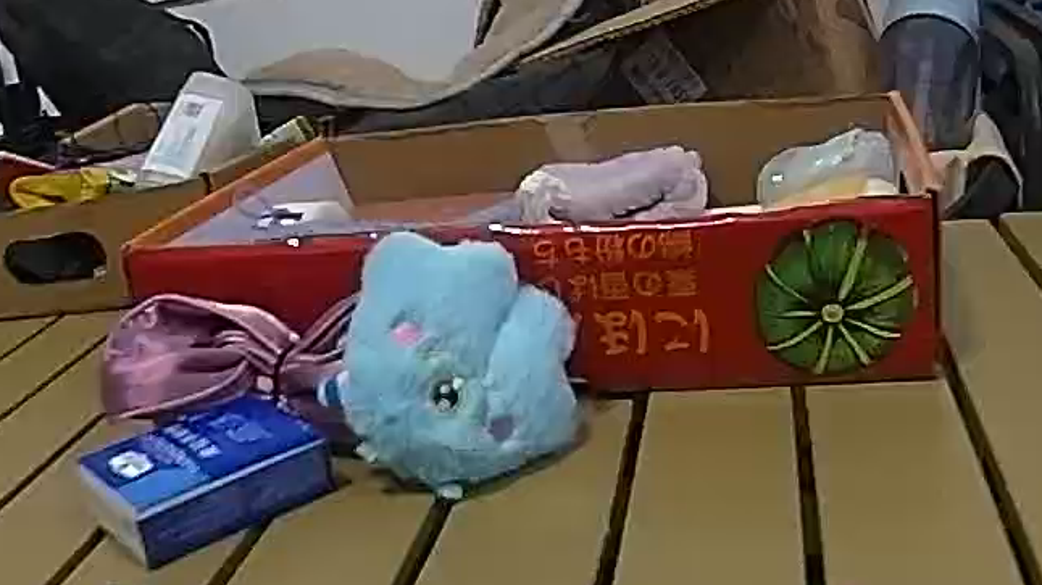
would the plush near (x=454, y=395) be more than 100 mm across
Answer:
No.
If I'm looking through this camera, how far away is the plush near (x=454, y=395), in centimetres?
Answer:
38.9 cm.
